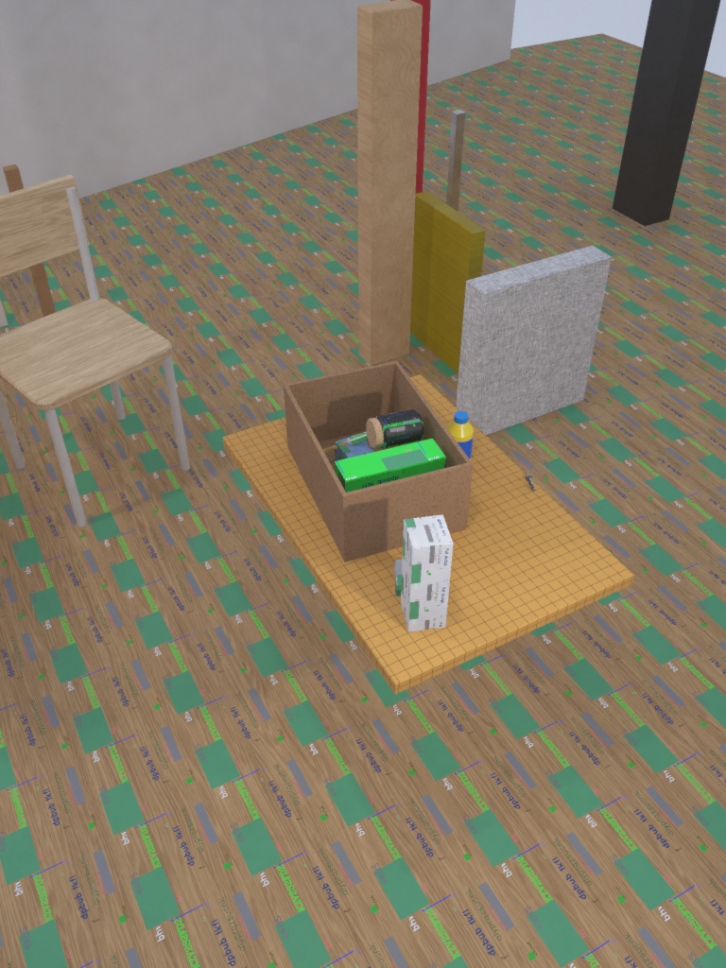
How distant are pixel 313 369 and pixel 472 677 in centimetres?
147.9

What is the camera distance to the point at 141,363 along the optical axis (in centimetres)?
252.5

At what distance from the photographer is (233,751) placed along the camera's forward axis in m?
2.093

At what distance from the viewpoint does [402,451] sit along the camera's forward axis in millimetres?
1736

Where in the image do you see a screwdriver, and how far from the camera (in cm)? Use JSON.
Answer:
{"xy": [350, 441], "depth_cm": 185.0}

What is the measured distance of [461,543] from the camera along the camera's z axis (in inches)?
69.11

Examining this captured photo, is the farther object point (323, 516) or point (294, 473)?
point (294, 473)

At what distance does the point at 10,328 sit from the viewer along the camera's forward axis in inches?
139.30

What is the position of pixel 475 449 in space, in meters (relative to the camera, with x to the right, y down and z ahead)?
(0.250, -0.077, 1.979)

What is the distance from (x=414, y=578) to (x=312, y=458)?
0.396 m

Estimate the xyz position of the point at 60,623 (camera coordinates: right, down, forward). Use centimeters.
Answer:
(-81.5, 37.5, 238.8)

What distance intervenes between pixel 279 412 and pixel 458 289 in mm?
756

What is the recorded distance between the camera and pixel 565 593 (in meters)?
1.655

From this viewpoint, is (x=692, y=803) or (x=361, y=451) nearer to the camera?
(x=361, y=451)

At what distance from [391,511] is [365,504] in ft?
0.211

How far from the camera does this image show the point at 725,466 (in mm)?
2882

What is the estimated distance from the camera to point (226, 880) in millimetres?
1860

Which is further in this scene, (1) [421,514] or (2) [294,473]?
(2) [294,473]
